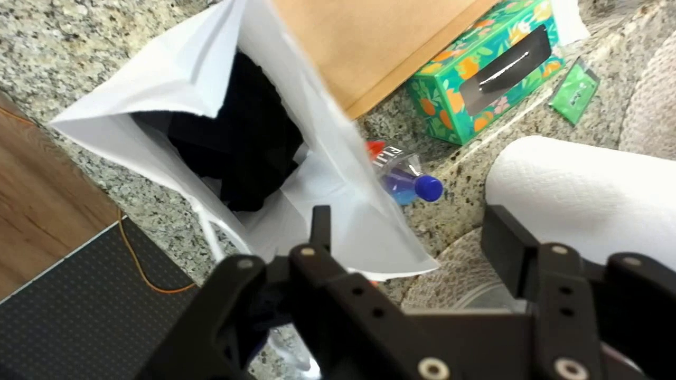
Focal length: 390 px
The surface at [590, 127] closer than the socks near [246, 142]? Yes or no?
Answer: No
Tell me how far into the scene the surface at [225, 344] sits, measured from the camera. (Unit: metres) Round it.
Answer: I'd say 0.09 metres.
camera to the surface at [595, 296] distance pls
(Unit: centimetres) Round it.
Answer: 12 centimetres or so.
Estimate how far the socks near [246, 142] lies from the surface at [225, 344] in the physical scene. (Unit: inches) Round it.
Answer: I get 17 inches.
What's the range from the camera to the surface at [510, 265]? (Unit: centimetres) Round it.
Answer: The surface at [510, 265] sits about 14 centimetres away.
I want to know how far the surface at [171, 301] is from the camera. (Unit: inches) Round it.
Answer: Estimated at 57 inches.
